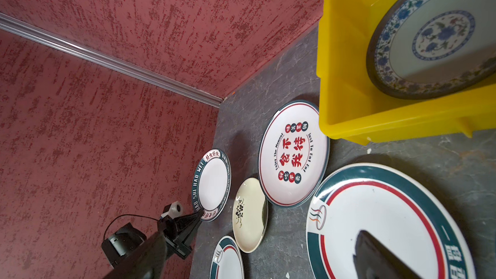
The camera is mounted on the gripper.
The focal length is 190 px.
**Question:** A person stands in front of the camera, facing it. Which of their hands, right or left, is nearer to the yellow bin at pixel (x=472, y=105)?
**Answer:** left

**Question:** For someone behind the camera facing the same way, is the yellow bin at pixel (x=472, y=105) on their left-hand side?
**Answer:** no

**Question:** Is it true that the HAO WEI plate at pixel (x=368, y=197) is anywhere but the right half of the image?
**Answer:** no

